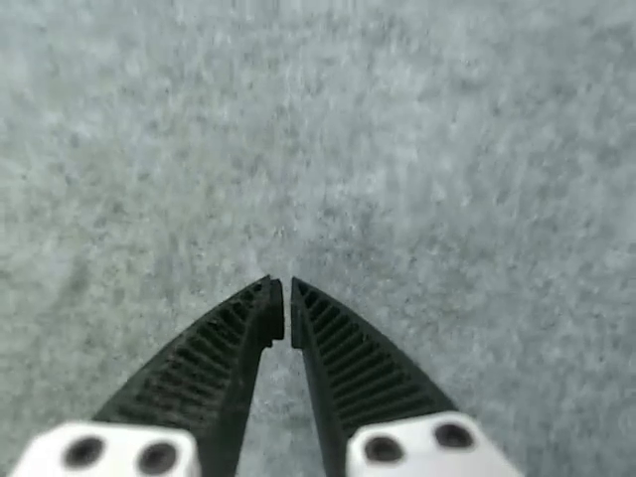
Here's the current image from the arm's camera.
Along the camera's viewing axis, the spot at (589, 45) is 0.15 meters out.
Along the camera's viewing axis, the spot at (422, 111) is 0.15 meters out.
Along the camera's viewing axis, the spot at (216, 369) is 0.09 meters out.
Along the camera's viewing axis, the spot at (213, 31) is 0.15 meters out.
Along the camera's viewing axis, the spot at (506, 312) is 0.15 meters out.
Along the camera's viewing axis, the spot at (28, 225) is 0.15 meters out.
